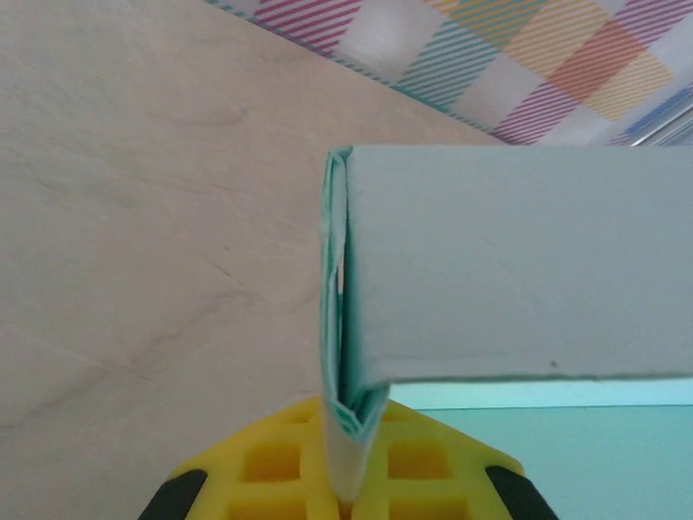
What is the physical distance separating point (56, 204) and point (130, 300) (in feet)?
0.189

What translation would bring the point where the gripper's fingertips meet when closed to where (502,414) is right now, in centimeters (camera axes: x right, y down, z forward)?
(4.9, 1.2, 3.7)

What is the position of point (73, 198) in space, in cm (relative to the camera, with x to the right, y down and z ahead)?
(-12.8, -3.0, 20.1)

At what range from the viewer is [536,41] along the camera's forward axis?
18.78 inches

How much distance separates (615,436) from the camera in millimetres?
132

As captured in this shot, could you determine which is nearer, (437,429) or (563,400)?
(437,429)

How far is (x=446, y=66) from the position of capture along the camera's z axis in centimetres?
48.1

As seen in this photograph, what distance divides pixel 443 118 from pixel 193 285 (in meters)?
0.383

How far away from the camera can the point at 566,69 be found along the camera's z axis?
0.520m

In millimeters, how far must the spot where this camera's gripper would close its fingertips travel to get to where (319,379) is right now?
135

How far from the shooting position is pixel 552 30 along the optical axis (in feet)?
1.538

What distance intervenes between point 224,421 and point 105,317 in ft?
0.226

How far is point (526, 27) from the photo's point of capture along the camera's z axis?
1.508 feet

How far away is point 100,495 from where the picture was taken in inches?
5.95

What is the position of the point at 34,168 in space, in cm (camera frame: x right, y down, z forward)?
(-14.5, -4.4, 19.9)

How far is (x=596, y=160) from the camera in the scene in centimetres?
6.3

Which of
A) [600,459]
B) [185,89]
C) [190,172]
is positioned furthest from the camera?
[185,89]

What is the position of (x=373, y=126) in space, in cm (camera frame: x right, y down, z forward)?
(3.0, -12.5, 39.3)

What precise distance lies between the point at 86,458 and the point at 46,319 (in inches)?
2.27

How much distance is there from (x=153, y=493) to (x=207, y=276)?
100 mm

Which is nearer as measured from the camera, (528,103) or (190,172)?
(190,172)

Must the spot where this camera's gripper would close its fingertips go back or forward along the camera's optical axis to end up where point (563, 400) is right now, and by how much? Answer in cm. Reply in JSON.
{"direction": "forward", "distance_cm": 3.9}

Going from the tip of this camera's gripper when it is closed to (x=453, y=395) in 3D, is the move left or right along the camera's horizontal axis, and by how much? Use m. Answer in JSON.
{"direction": "right", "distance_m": 0.032}

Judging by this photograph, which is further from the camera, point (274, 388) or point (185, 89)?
point (185, 89)

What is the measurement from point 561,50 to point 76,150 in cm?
52.0

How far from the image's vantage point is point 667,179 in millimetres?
62

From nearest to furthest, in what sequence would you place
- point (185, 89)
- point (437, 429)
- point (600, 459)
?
point (437, 429)
point (600, 459)
point (185, 89)
